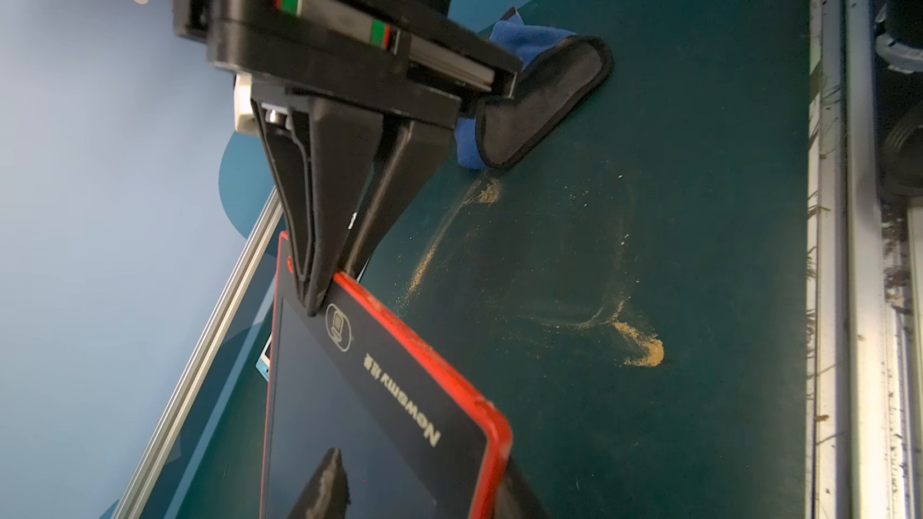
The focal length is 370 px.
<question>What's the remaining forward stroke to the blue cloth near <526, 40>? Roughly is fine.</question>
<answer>35 centimeters.</answer>
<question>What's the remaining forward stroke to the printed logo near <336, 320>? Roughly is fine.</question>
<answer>4 centimeters.</answer>
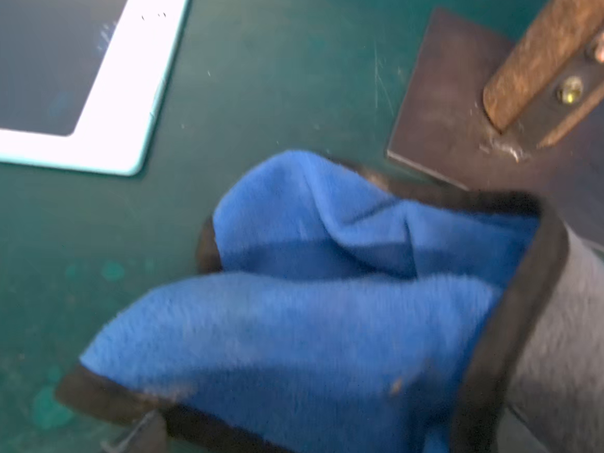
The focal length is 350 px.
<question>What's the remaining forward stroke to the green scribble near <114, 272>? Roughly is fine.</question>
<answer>6 centimeters.</answer>
